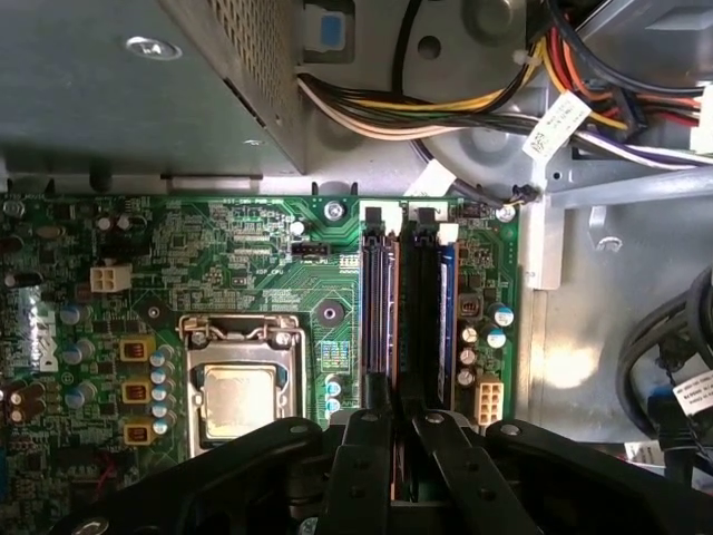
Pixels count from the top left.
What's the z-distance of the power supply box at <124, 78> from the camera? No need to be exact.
66 millimeters or so.
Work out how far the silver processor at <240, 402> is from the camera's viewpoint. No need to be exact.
Approximately 187 millimeters.
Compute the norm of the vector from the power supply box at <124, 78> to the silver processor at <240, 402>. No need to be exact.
Close to 149 millimeters.
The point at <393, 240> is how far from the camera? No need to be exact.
Estimated at 159 millimeters.
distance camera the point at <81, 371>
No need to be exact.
I'd say 189 millimeters.
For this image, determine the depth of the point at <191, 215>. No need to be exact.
Roughly 184 millimeters from the viewpoint.
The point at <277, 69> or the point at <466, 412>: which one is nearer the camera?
The point at <277, 69> is closer to the camera.
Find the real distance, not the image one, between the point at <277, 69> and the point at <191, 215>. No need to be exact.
Best guess: 87 millimeters.
